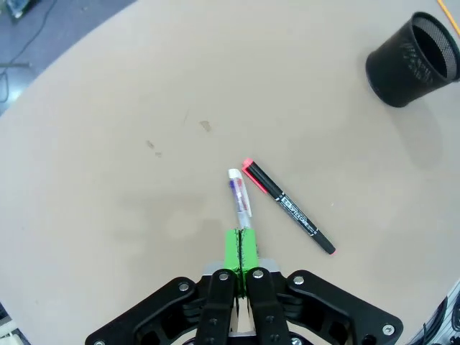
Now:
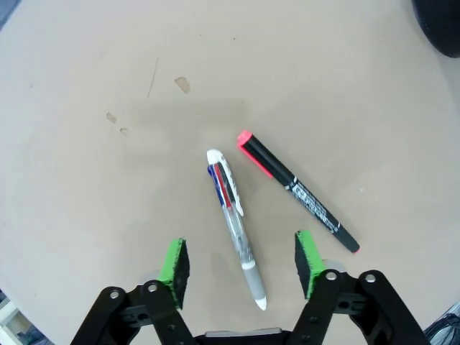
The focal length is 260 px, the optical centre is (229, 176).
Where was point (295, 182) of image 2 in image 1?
[283, 195]
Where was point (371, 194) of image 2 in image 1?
[340, 207]
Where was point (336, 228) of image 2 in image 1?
[315, 232]
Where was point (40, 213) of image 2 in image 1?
[69, 217]
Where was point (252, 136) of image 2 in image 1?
[253, 162]
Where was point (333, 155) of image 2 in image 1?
[309, 178]
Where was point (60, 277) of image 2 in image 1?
[73, 281]
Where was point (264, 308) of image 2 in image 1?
hidden
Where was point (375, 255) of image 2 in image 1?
[349, 259]
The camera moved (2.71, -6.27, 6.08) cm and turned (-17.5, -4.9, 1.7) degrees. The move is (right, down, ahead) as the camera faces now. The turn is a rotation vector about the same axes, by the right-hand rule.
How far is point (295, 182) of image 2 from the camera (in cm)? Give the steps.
In image 1: (283, 195)
Lens distortion: small
With the camera's turn undone = (283, 195) rotated by (17.5, 4.9, -1.7) degrees = (308, 112)
Parallax in y = 112 − 182 = -70 px
Pixels from centre = 112 − 176 = -64 px
Depth = (focal length × move down − pixels from centre × move ahead) ÷ parallax = (260 × (-6.27) − (-64) × 6.08) ÷ (-70) = (-1630.2 − (-389.12)) ÷ (-70) = -1241.08 ÷ (-70) = 17.7 cm
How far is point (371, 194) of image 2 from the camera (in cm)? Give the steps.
In image 1: (340, 207)
Lens distortion: too large to triangulate
Depth ≈ 18.6 cm
